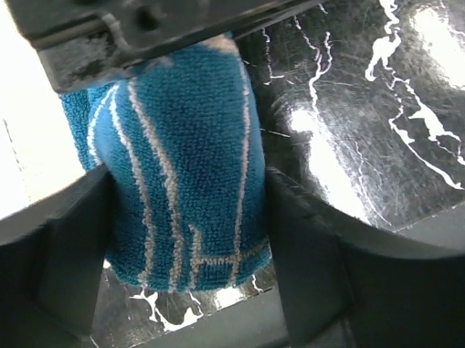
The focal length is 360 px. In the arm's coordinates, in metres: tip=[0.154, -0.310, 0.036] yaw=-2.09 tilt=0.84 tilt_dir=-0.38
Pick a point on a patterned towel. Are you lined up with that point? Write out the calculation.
Patterned towel: pixel (173, 131)
Spot straight below the gripper: (189, 178)
Gap right in the picture ≈ 0.000 m
Gap up in the picture ≈ 0.021 m
Picture right, in the arm's axes = (cos(yaw), sin(yaw)) = (cos(-2.09), sin(-2.09)) = (-0.496, -0.868)
Picture up, in the arm's axes = (-sin(yaw), cos(yaw)) = (0.868, -0.496)
Move = gap right × picture right + gap up × picture up = 0.000 × (-0.496, -0.868) + 0.021 × (0.868, -0.496) = (0.018, -0.010) m
New position = tip + move = (0.154, -0.310) + (0.018, -0.010) = (0.172, -0.320) m
Length of the move = √(0.018² + (-0.010)²) = 0.021 m
Lined up (within 0.02 m)? 0.021 ≥ 0.02, so no
